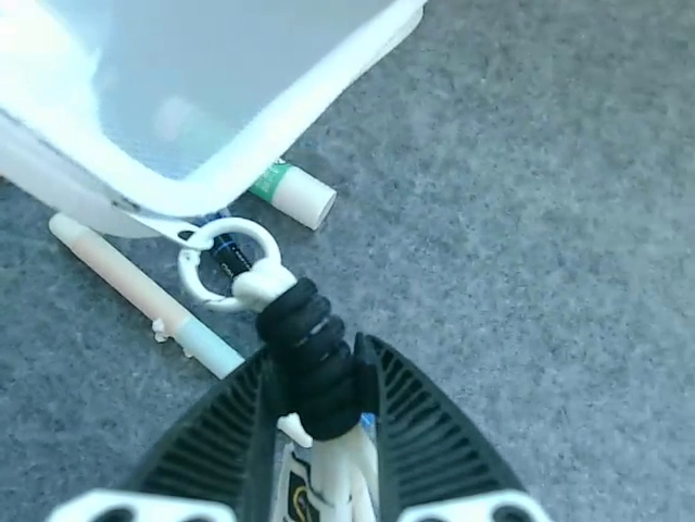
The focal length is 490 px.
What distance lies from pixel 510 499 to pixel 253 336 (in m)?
0.14

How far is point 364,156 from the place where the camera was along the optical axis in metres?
0.22

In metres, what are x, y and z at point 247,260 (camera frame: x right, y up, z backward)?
(-0.048, 0.000, -0.205)

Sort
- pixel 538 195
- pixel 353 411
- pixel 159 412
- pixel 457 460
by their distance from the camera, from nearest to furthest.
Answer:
1. pixel 457 460
2. pixel 353 411
3. pixel 159 412
4. pixel 538 195

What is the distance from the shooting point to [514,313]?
0.22 meters

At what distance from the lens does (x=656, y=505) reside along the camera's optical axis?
0.21m

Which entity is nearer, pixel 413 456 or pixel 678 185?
pixel 413 456

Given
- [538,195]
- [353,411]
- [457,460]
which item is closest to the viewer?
[457,460]

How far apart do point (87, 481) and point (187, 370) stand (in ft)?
0.17

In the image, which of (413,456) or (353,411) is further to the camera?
(353,411)

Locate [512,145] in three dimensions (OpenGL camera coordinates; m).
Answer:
(0.072, 0.056, -0.235)

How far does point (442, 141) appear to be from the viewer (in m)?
0.23

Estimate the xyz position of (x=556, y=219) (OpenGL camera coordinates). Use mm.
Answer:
(92, 20, -230)

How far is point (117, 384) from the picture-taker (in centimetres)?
19.1

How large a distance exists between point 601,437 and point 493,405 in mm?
50

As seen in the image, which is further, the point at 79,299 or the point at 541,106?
the point at 541,106

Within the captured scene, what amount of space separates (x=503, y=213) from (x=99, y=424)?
19.0cm

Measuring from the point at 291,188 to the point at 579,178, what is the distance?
13.8cm

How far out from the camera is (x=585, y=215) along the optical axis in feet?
0.76

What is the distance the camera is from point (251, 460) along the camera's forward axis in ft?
0.29

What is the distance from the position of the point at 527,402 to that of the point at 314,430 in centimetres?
12.7

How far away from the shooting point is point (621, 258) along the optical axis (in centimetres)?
23.1

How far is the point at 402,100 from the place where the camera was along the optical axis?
0.758ft
